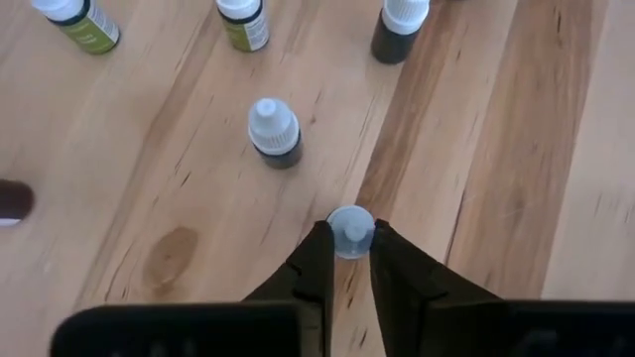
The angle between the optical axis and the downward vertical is 11°.
